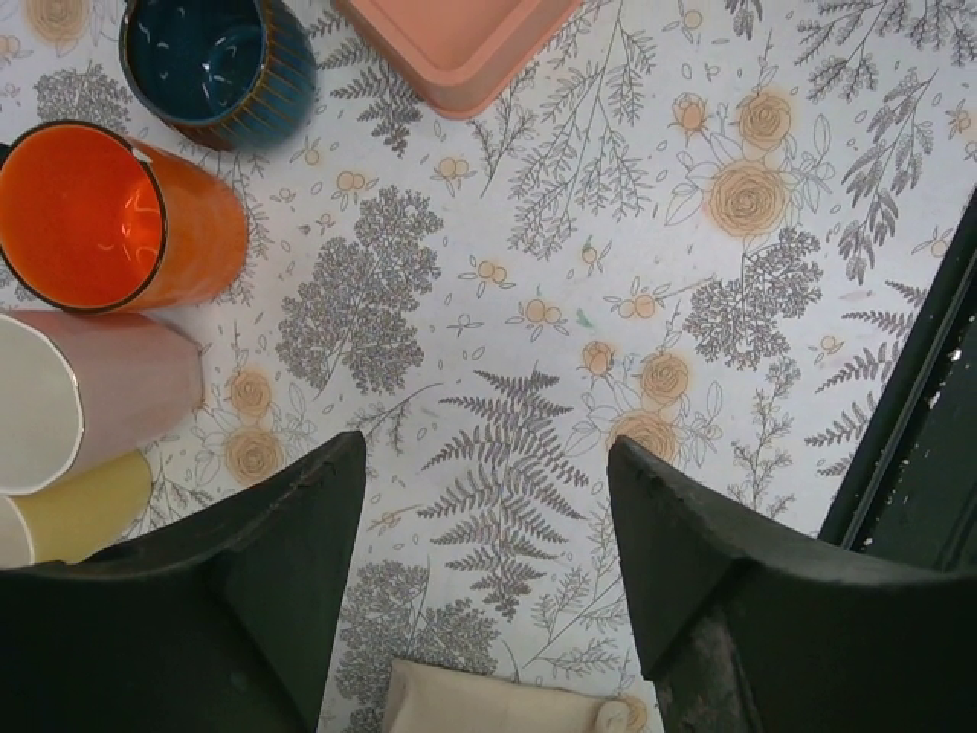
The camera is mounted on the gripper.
[request] If the gripper closed right now aiming at the orange mug located at x=113, y=225, on which side of the orange mug located at x=113, y=225, from the camera's view, would the gripper close, left or right?
[reply] Right
[request] Suppose the robot spins its wrist half a turn around the camera's viewing axis. Would the dark blue mug located at x=222, y=69 then appear right or left of the yellow mug located at x=63, y=523?
[reply] Left
[request] On a slide of this picture viewed from its printed side, which way from the yellow mug located at x=63, y=523 is the dark blue mug located at x=222, y=69, left or right?
[reply] Right
